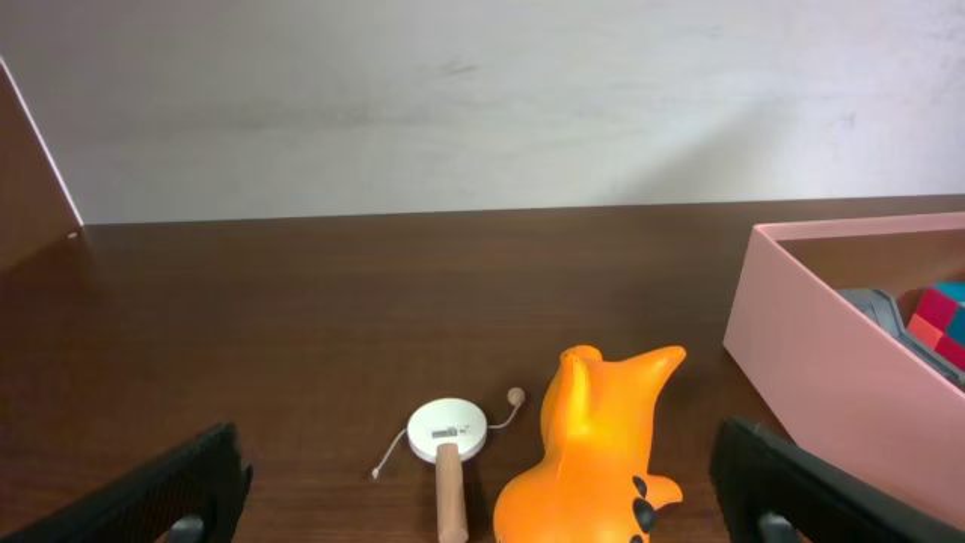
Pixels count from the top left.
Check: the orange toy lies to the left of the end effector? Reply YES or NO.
NO

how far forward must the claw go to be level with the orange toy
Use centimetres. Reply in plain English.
7 cm forward.

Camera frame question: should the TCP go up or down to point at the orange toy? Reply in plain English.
Looks like down.

